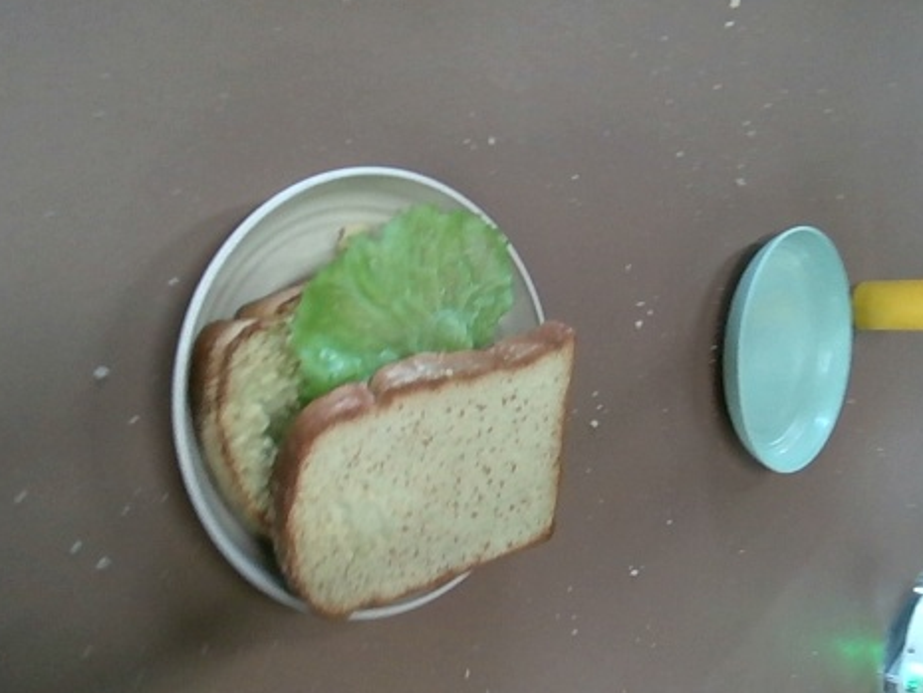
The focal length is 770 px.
If the blue plate at [789, 330] gets towed away from the middle of the image, which side goes first, right or left?
[a] left
[b] right
b

If you ran np.flipud on the photo, which side would the blue plate at [789, 330] appear on, right or left?
[a] left
[b] right
b

